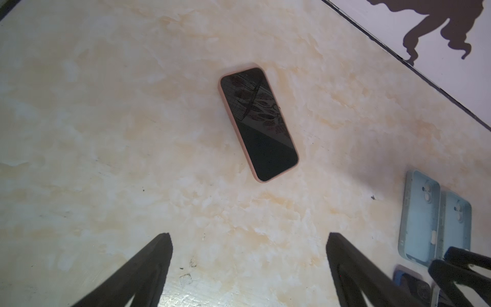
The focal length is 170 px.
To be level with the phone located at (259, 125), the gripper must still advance 16.8 centimetres.
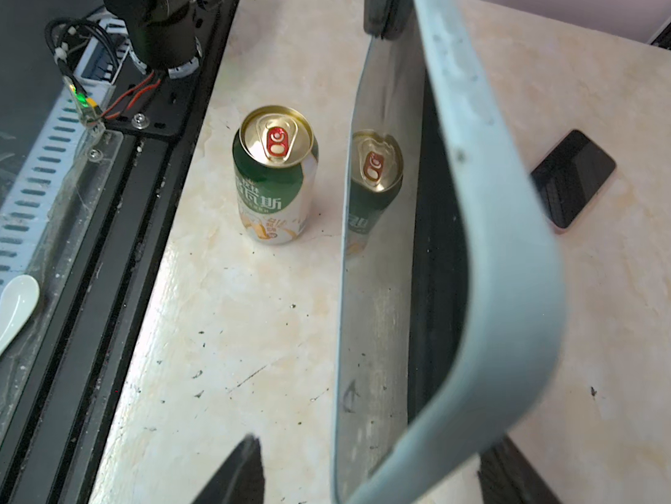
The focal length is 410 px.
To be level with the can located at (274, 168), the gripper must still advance 21.9 centimetres.
